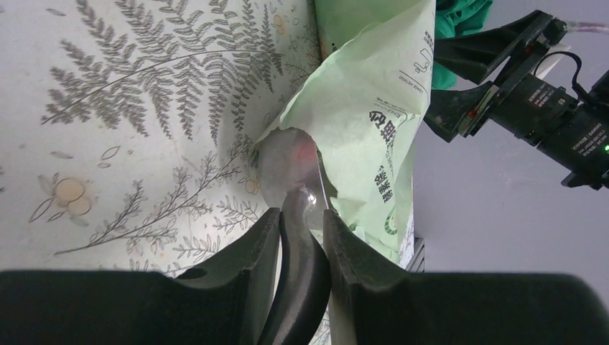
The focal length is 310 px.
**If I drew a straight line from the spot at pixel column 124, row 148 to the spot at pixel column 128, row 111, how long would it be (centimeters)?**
Roughly 1.7 cm.

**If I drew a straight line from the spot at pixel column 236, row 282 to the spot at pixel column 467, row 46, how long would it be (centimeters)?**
Roughly 33.5 cm.

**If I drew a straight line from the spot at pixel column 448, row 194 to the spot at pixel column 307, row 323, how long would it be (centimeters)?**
Roughly 58.3 cm.

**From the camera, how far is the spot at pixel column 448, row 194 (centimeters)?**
Roughly 60.6 cm.

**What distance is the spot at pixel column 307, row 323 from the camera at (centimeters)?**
Roughly 9.5 cm.

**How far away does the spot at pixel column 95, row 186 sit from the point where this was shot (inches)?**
Roughly 5.1 in.

